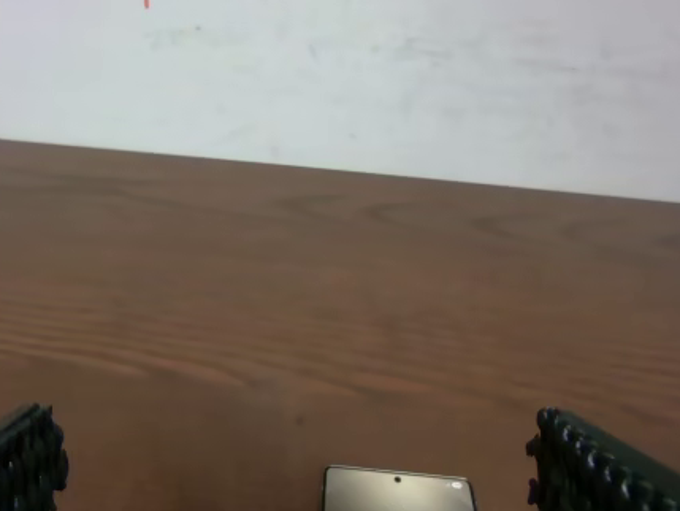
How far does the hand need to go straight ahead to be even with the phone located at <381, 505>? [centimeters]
10.1 cm
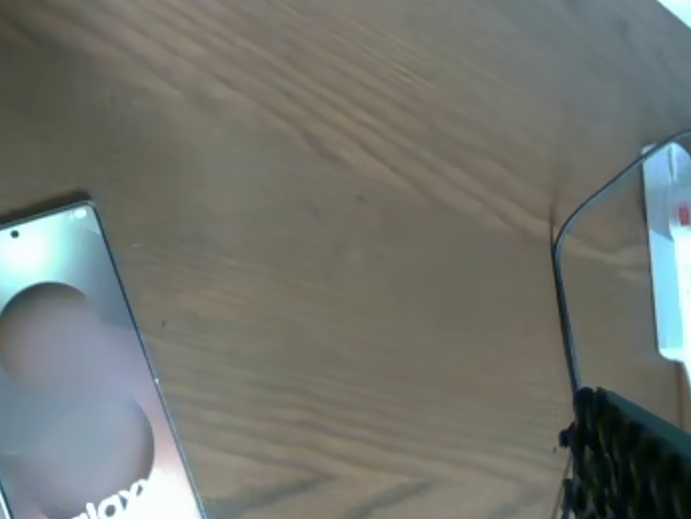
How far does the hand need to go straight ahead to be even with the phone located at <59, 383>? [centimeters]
14.3 cm
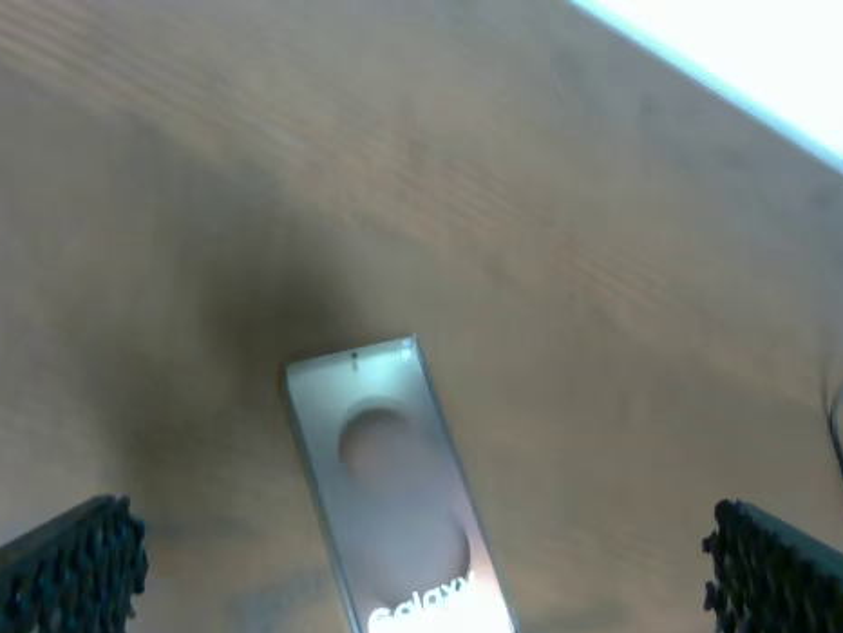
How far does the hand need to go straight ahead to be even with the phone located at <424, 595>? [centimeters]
12.3 cm
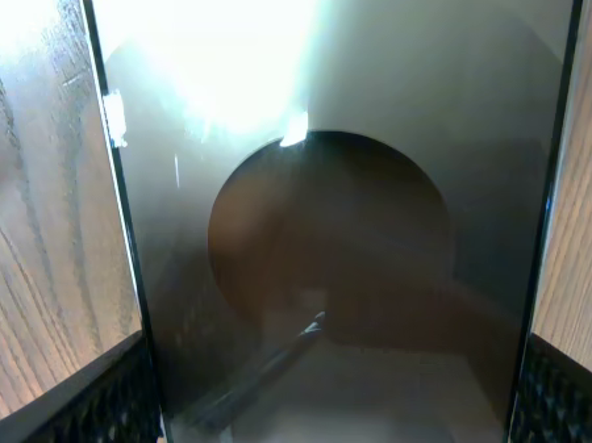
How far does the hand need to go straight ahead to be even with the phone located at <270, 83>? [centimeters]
0.6 cm
